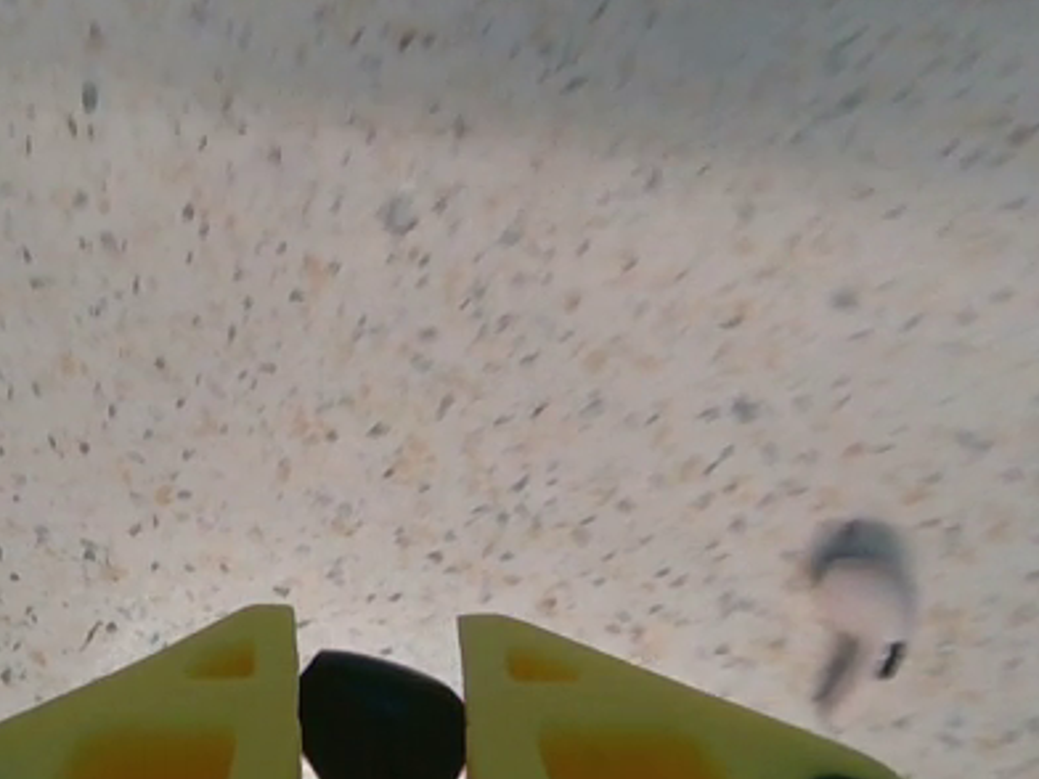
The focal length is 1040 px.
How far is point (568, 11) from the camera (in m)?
0.188
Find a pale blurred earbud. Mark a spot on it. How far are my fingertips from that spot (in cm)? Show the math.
Where the fingertips would meet: at (385, 669), depth ≈ 9.3 cm
Pale blurred earbud: at (857, 586), depth ≈ 18.8 cm
Forward = object depth − fingertip depth = 18.8 − 9.3 = 9.5 cm
Right of the fingertips ≈ 8.7 cm
Down from the fingertips ≈ 2.1 cm
Straight-line distance = √(forward² + right² + down²) = √(9.5² + 8.7² + 2.1²) = 13.1 cm
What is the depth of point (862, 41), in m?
0.182
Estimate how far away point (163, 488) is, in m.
0.204
